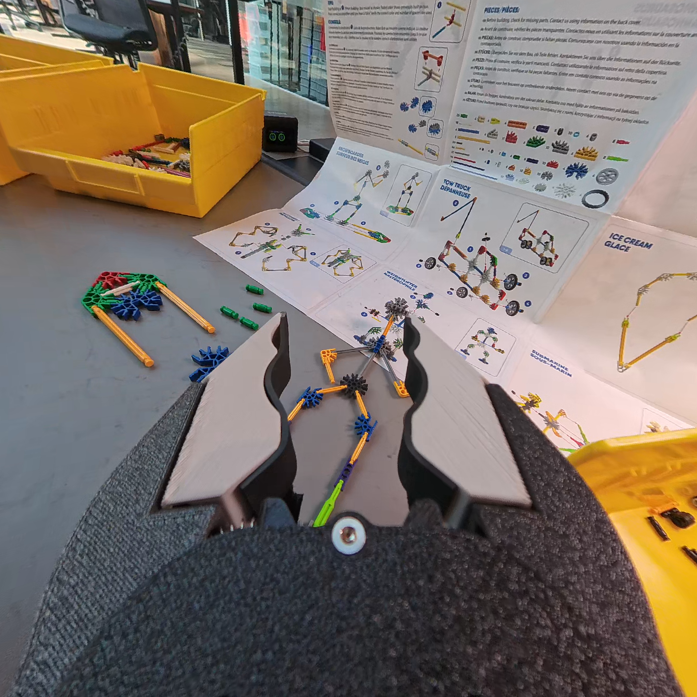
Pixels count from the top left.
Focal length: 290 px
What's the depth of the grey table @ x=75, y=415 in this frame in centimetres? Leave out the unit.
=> 19.3
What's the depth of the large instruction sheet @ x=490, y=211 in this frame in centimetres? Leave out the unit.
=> 33.1
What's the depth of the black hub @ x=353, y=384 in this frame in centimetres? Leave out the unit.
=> 24.0
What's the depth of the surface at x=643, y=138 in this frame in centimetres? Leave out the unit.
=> 23.8
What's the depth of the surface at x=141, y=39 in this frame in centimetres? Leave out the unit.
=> 249.3
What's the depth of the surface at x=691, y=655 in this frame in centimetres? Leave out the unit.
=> 15.6
